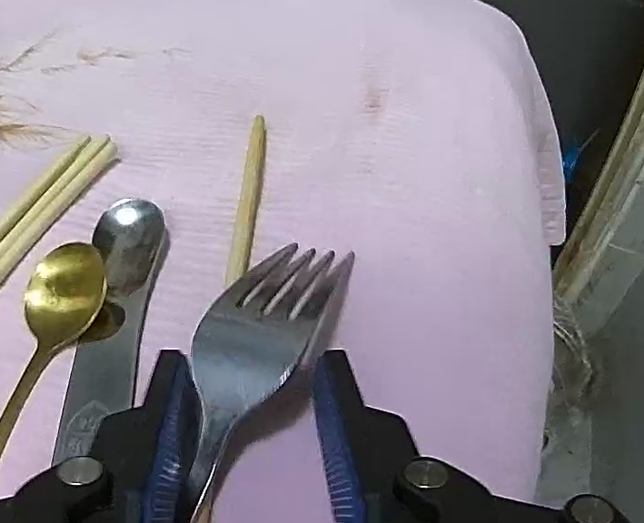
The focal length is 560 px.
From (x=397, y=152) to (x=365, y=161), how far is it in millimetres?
14

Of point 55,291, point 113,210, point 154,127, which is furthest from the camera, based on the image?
point 154,127

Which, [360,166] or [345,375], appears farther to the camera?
[360,166]

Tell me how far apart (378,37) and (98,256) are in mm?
201

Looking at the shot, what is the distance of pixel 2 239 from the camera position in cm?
15.6

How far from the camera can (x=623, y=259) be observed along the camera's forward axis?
921mm

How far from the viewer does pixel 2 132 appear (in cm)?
20.0

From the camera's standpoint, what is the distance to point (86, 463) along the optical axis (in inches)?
3.03

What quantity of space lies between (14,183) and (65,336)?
0.084m

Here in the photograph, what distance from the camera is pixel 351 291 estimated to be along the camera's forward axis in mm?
157

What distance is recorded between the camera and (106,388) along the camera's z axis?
0.123 metres

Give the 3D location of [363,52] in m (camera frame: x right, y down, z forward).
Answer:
(0.022, -0.102, 0.262)

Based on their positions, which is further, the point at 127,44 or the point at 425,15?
the point at 425,15

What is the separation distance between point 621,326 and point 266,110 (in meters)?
0.953

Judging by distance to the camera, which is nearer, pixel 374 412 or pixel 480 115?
pixel 374 412

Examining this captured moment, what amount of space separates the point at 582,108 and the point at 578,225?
322 mm

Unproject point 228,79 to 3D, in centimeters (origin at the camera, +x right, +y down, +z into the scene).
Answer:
(-4.0, -8.0, 23.4)

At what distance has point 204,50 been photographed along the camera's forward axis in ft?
0.823

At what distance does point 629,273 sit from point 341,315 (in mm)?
969

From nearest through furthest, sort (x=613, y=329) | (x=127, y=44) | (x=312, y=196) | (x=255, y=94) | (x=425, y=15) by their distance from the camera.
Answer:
(x=312, y=196)
(x=255, y=94)
(x=127, y=44)
(x=425, y=15)
(x=613, y=329)

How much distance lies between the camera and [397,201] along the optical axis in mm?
186

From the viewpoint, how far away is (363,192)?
18.7 cm

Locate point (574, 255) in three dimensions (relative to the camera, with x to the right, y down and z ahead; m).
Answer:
(0.484, -0.005, 0.991)
